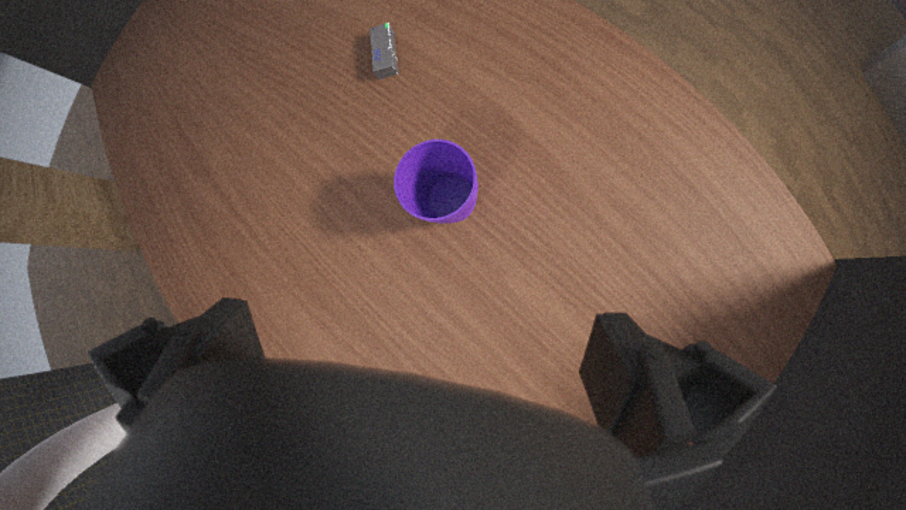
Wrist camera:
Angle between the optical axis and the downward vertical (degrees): 10
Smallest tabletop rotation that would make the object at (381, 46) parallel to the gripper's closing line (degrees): 79
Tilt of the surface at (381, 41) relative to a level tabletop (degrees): 0
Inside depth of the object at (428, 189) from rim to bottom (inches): 3
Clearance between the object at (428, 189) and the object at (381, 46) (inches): 6
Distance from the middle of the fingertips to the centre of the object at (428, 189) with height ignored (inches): 4
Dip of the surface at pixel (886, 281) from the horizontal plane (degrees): 90
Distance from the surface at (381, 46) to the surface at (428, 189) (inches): 8
